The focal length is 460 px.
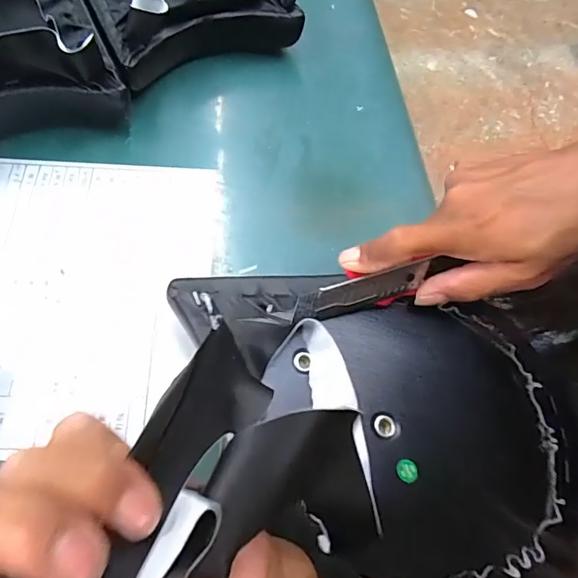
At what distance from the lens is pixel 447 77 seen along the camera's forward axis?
0.760 m

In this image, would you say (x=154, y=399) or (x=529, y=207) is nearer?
(x=529, y=207)

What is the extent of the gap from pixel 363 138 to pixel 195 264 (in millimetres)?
192

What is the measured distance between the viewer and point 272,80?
0.408 m

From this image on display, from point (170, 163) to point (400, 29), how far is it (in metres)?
0.662

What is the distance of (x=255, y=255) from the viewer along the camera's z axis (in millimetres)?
339

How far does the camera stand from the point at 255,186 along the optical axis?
14.30 inches

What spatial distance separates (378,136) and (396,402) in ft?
0.774

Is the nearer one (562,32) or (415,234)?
(415,234)

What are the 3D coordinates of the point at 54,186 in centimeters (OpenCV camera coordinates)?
(-18.2, -8.0, 33.2)

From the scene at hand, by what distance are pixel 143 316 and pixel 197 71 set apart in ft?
0.788

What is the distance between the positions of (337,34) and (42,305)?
38.0cm

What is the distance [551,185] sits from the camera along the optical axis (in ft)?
0.753

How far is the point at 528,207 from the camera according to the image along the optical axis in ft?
0.751

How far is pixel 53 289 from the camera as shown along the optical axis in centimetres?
30.1

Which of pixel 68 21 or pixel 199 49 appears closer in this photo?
pixel 68 21

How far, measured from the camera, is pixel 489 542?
0.830ft

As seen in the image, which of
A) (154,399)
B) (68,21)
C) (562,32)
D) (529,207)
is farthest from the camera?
(562,32)

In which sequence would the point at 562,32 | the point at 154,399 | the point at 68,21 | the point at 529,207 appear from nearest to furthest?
the point at 529,207
the point at 154,399
the point at 68,21
the point at 562,32

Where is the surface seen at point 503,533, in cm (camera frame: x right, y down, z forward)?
(10.3, 11.6, 25.6)

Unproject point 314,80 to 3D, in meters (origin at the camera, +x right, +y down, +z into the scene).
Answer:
(0.025, -0.204, 0.418)

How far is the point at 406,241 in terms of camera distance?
233 millimetres

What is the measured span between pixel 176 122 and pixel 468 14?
787 millimetres
